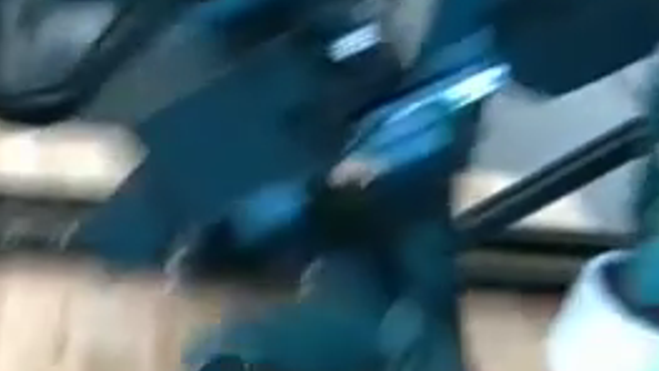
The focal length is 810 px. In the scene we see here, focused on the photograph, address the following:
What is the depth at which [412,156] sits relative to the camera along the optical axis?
0.876ft

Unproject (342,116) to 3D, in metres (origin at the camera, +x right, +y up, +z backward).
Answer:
(0.003, 0.021, -0.255)

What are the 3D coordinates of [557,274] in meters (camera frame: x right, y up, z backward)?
(0.190, -0.078, -0.732)

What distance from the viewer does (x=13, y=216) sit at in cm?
62.3

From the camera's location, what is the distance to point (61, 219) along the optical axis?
0.639 meters

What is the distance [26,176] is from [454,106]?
515 mm

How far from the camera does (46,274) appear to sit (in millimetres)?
600

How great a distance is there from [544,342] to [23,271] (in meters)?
0.418

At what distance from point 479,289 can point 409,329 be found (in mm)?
442

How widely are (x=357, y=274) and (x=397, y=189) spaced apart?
0.033 m

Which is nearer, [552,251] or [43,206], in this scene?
[43,206]

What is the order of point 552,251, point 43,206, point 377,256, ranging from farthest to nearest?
1. point 552,251
2. point 43,206
3. point 377,256

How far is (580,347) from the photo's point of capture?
0.657m

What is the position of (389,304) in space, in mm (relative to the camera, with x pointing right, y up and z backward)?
(20, -41, -285)

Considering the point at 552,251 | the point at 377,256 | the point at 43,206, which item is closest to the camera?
the point at 377,256

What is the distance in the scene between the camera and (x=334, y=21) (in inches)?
9.94

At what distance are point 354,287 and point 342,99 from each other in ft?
0.223

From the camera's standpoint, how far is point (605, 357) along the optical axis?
64.4 cm

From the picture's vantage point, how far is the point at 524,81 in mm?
262

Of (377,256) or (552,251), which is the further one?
(552,251)

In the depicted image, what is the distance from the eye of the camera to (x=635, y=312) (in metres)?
0.646

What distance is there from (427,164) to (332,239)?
0.039m

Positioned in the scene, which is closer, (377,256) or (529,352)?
(377,256)
